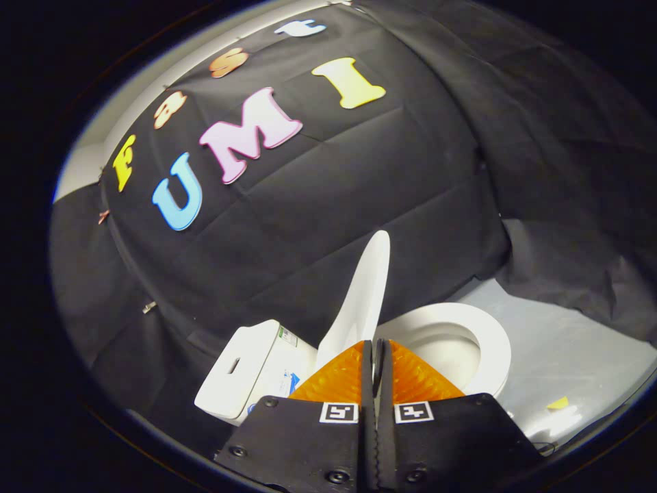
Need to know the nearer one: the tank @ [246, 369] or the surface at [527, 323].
tank @ [246, 369]
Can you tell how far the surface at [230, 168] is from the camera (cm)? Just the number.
71.9
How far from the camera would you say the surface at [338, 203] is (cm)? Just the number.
69.8
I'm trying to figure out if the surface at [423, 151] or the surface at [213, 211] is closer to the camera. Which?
surface at [423, 151]
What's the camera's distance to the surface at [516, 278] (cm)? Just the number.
68.5
